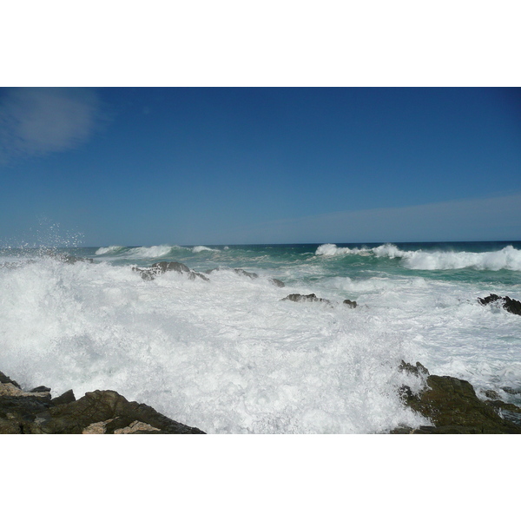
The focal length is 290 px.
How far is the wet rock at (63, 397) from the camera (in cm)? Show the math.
Edges: (51, 403), (74, 394)
Actual size ≈ 26.9 cm
Size in the image = √((74 - 51)² + (403 - 394)²) = 25 px
Distance from the camera = focal length × actual size / size in the image = 290 × 26.9 / 25 = 312.0 cm
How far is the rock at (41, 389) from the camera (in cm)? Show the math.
Edges: (30, 390), (51, 389)
Actual size ≈ 24.6 cm
Size in the image = √((51 - 30)² + (390 - 389)²) = 21 px
Distance from the camera = focal length × actual size / size in the image = 290 × 24.6 / 21 = 339.7 cm
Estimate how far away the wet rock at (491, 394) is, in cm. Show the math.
Edges: (485, 395), (499, 395)
Actual size ≈ 18.7 cm
Size in the image = 499 - 485 = 14 px
Distance from the camera = focal length × actual size / size in the image = 290 × 18.7 / 14 = 387.4 cm
